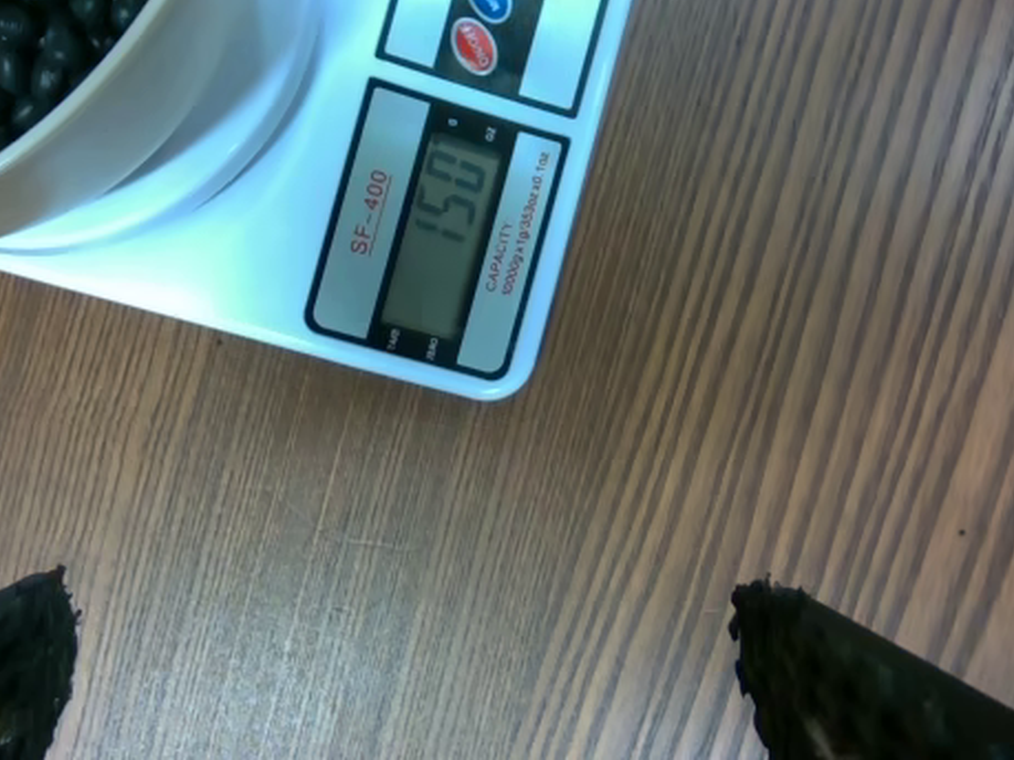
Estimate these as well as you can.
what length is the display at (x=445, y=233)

51 mm

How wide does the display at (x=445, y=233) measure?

20 mm

